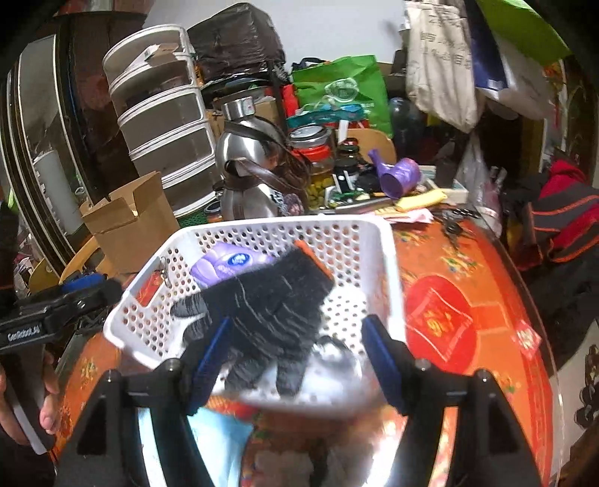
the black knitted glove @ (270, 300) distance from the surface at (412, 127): 967 millimetres
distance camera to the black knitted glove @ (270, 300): 202 millimetres
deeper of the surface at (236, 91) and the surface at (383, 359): The surface at (236, 91)
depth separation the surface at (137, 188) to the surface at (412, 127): 412 millimetres
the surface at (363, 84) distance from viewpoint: 685 millimetres
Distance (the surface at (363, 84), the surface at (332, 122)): 216 millimetres
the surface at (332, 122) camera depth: 800 millimetres
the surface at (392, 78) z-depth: 720 millimetres
